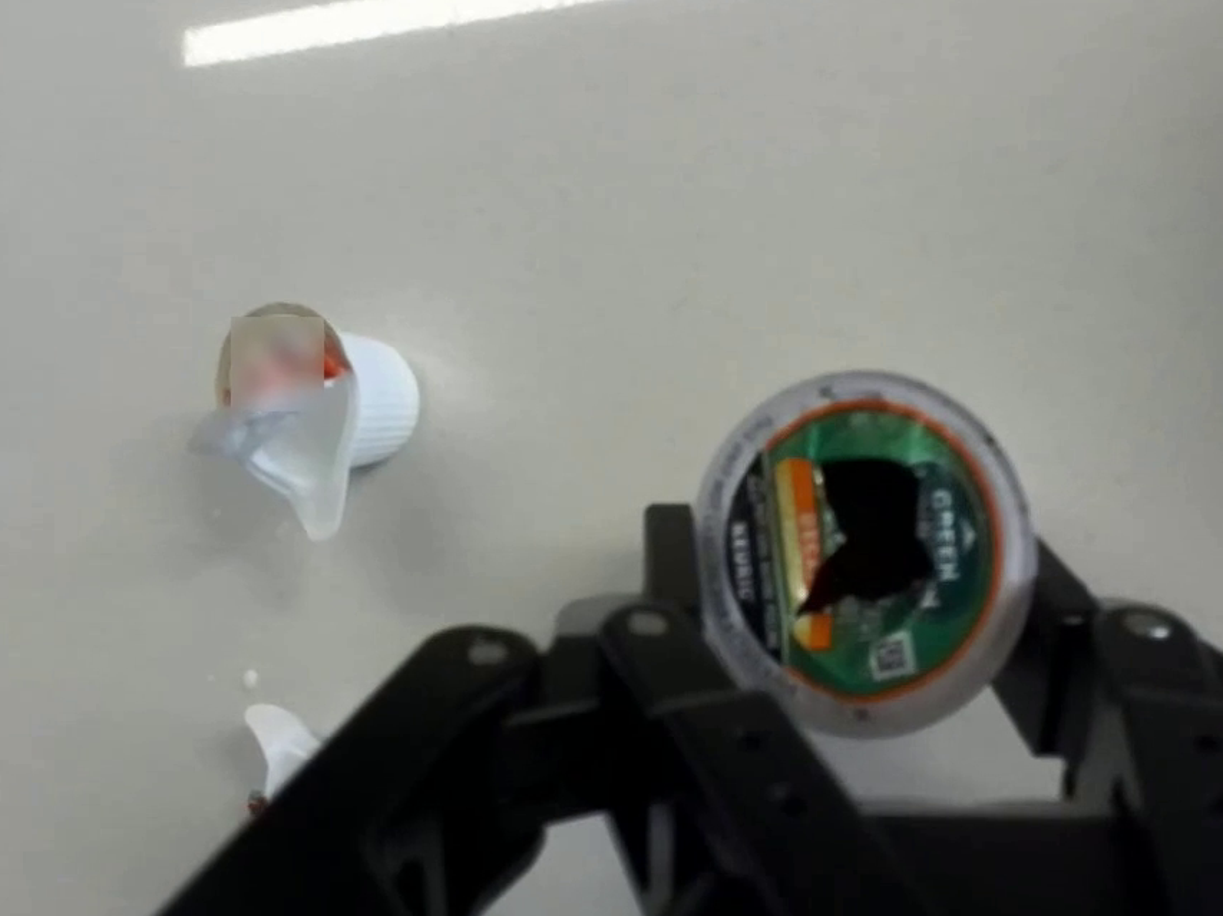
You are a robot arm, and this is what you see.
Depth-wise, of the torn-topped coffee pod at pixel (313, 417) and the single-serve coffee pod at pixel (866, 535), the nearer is the single-serve coffee pod.
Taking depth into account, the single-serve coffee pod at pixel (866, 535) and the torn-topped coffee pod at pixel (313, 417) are 10.7 centimeters apart.
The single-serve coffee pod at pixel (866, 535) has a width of 4.6 centimeters.
